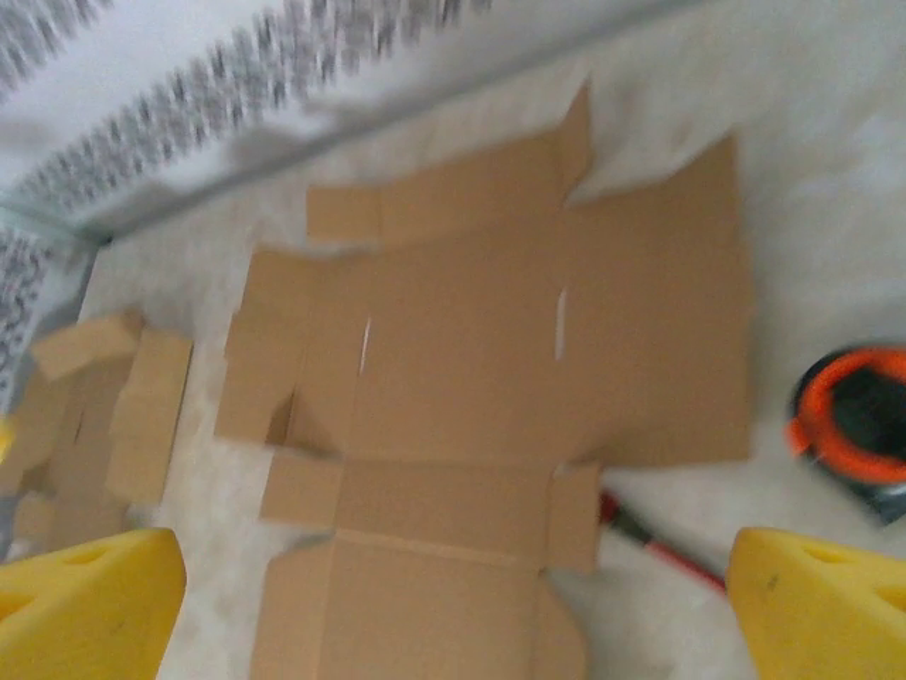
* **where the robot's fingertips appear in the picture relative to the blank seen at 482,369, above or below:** Below.
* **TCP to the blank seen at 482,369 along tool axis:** 219 millimeters.
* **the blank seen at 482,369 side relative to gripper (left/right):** Right.
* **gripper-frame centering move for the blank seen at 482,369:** Right: 17 millimeters, down: 82 millimeters.
